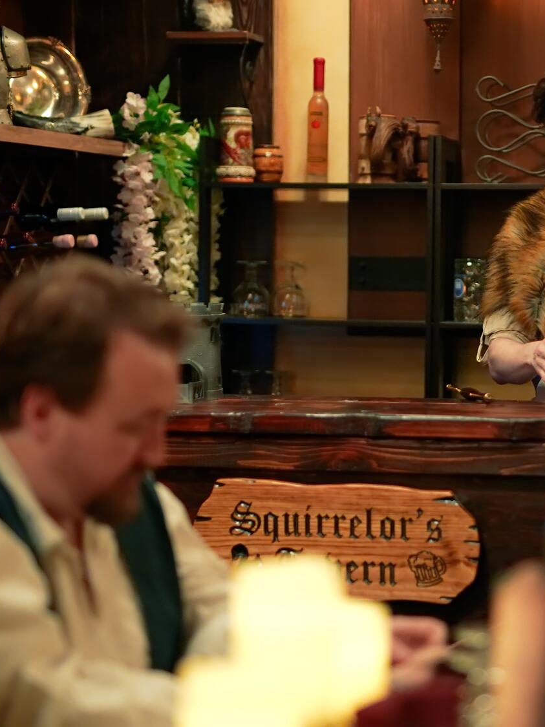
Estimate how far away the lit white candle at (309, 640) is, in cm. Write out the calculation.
Opposite edges: (309, 555), (309, 726)
Physical span ≈ 21.3 cm
Apparent span = 726 - 555 = 171 px
Focal length ≈ 1370 px
Depth = focal length · physical span / apparent span = 1370 · 21.3 / 171 = 170.6 cm
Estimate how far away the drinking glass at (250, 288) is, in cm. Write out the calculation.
Opposite edges: (250, 260), (250, 317)
Physical span ≈ 22.9 cm
Apparent span = 317 - 260 = 57 px
Depth = focal length · physical span / apparent span = 1370 · 22.9 / 57 = 550.4 cm
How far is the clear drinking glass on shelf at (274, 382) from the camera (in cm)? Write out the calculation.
Opposite edges: (250, 380), (292, 382)
Physical span ≈ 17.7 cm
Apparent span = √((292 - 250)² + (382 - 380)²) = 42 px
Depth = focal length · physical span / apparent span = 1370 · 17.7 / 42 = 577.4 cm
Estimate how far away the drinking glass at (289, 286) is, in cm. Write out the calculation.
Opposite edges: (290, 261), (292, 318)
Physical span ≈ 23.1 cm
Apparent span = √((292 - 290)² + (318 - 261)²) = 57 px
Depth = focal length · physical span / apparent span = 1370 · 23.1 / 57 = 555.2 cm
